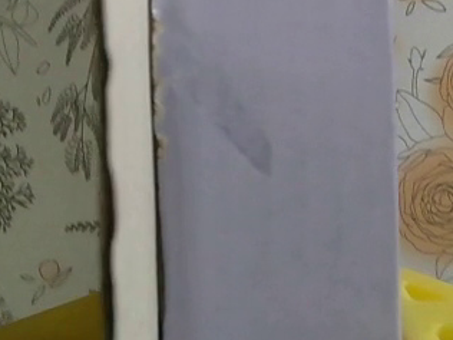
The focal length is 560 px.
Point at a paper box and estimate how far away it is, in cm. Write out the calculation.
Pixel: (275, 105)
Edges: (156, 94), (389, 87)
Size in pixels = sqrt((389 - 156)^2 + (94 - 87)^2) = 233 px
True size: about 2.4 cm
Distance from the camera = focal length * true size / size in pixels = 560 * 2.4 / 233 = 5.8 cm
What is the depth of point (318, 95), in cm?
5.7
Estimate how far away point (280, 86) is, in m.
0.056
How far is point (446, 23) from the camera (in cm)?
19.3
